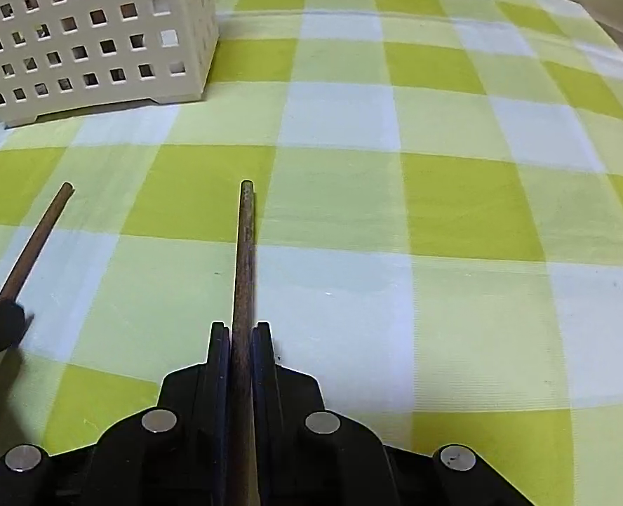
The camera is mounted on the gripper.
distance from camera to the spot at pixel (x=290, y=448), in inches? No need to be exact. 3 in
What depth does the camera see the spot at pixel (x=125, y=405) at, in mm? 121 mm
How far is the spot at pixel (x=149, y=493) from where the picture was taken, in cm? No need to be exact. 6 cm
